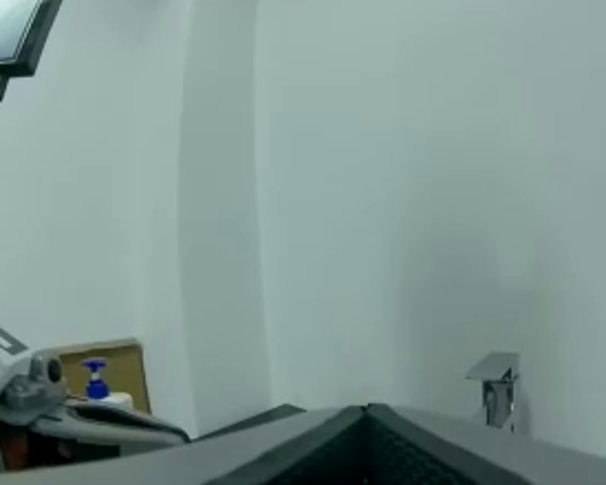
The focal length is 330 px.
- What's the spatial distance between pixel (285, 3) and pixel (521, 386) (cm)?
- 103.3cm
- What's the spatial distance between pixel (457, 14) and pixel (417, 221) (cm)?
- 37.3cm
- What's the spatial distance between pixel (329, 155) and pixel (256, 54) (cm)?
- 45.9cm
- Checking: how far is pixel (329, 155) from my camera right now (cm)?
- 66.8cm
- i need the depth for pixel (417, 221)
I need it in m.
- 0.522m
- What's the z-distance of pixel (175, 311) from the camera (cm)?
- 70.2cm
